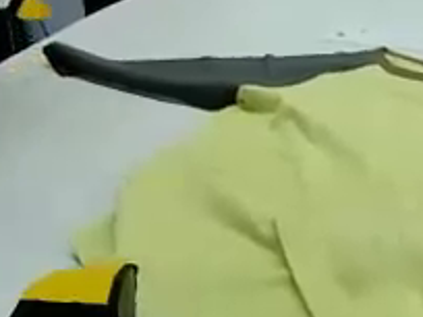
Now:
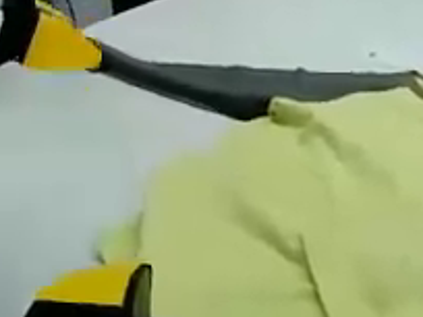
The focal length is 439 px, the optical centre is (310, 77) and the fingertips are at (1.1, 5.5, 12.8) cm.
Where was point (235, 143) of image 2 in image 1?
[205, 134]
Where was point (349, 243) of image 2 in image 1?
[322, 226]
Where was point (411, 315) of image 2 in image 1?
[388, 294]
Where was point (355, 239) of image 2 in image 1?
[329, 221]
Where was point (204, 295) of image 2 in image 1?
[181, 288]
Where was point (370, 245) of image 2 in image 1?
[343, 226]
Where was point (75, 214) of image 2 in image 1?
[51, 218]
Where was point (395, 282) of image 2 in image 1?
[370, 262]
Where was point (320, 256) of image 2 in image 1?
[293, 241]
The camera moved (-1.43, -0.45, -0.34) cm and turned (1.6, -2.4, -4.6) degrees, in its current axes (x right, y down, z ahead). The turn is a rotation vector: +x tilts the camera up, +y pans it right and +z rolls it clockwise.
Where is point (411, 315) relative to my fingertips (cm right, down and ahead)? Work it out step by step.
Same point in image 1: (388, 294)
Lens distortion: too large to triangulate
Estimated depth ≈ 22.1 cm
Right of the camera ≈ 5.8 cm
Down from the camera ≈ 13.8 cm
From the fingertips = (right, down, depth) - fingertips = (5.8, 13.8, 22.1) - (1.1, 5.5, 12.8) = (4.7, 8.3, 9.3) cm
Would closing now pinch that exact spot? no
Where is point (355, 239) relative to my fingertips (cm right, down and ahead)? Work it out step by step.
Same point in image 1: (329, 221)
Lens distortion: too large to triangulate
Estimated depth ≈ 28.0 cm
Right of the camera ≈ 3.1 cm
Down from the camera ≈ 10.9 cm
From the fingertips = (right, down, depth) - fingertips = (3.1, 10.9, 28.0) - (1.1, 5.5, 12.8) = (2.0, 5.4, 15.2) cm
Would closing now pinch that exact spot? no
